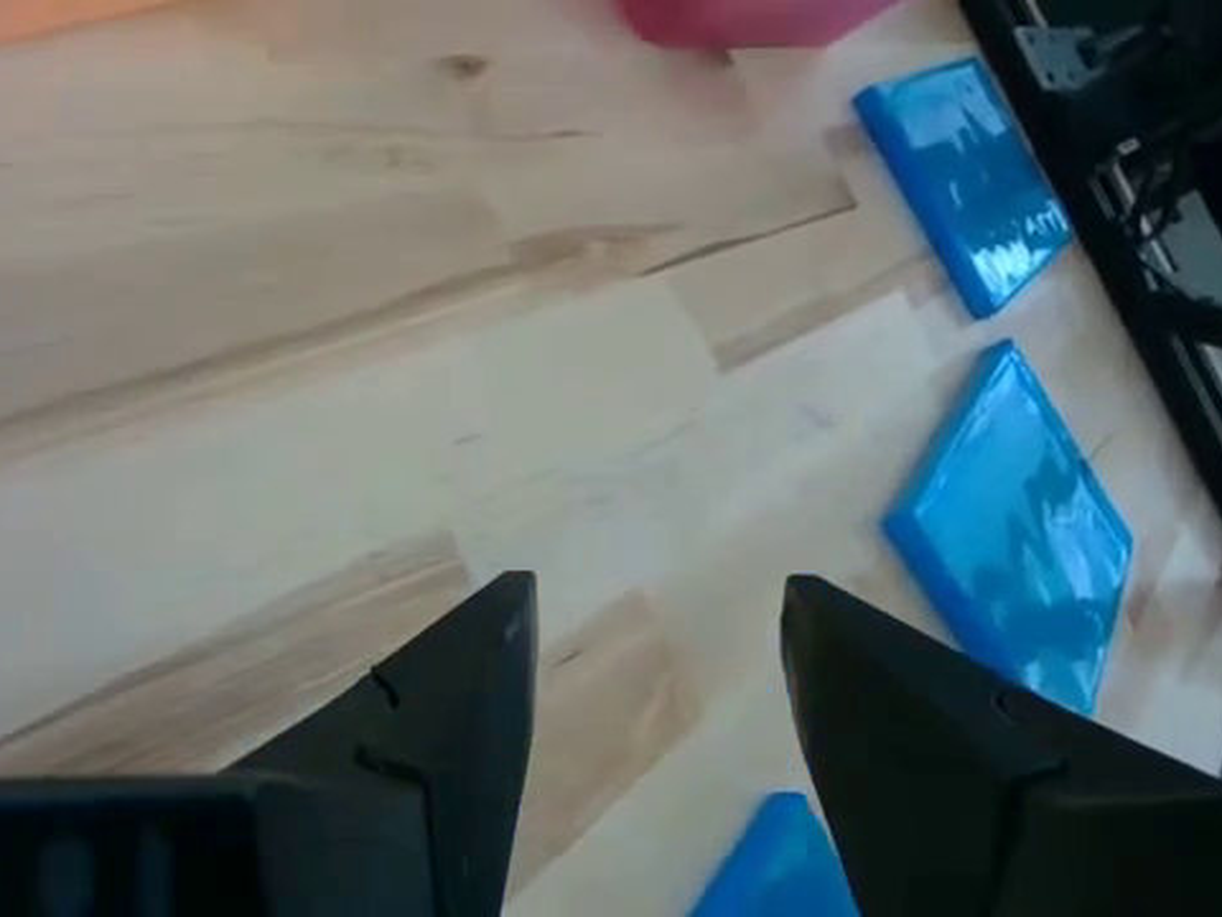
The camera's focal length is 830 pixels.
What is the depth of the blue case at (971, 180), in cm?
50.2
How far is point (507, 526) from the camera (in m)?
0.248
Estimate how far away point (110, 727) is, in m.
0.174
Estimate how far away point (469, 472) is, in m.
0.245
